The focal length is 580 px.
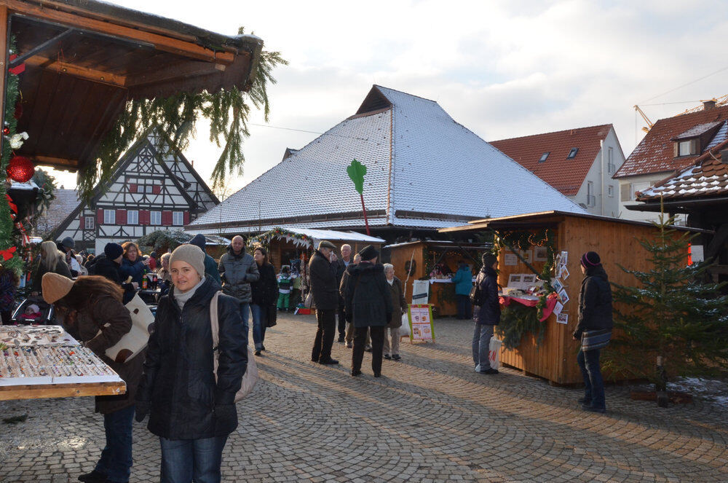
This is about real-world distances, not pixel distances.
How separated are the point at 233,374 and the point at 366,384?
192 inches

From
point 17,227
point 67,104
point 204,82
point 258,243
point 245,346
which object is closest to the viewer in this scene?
point 245,346

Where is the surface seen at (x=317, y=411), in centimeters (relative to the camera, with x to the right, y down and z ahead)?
(-52, 187, 638)

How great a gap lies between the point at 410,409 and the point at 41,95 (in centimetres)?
486

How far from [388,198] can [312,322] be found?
8212mm

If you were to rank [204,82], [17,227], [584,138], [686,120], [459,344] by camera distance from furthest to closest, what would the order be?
[584,138] → [686,120] → [459,344] → [17,227] → [204,82]

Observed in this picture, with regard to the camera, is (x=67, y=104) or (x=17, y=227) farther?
(x=17, y=227)

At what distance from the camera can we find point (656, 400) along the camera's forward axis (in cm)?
721

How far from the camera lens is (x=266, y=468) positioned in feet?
15.3

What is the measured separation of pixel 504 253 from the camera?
9750mm

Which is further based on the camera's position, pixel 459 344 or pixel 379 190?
pixel 379 190

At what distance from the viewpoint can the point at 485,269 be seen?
8805 millimetres

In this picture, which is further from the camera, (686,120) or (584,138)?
(584,138)

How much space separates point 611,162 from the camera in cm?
4422

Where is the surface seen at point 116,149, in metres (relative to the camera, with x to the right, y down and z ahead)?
(-2.18, -0.81, 5.10)

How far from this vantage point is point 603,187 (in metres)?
42.9

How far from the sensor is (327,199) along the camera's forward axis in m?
25.7

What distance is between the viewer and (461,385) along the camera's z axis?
7852mm

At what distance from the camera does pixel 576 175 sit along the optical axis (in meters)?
41.5

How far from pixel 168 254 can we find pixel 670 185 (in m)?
8.05

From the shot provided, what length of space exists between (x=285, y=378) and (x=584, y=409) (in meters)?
3.87

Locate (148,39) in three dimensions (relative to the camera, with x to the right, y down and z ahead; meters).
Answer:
(-1.34, -1.25, 3.60)

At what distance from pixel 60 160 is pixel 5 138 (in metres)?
3.54
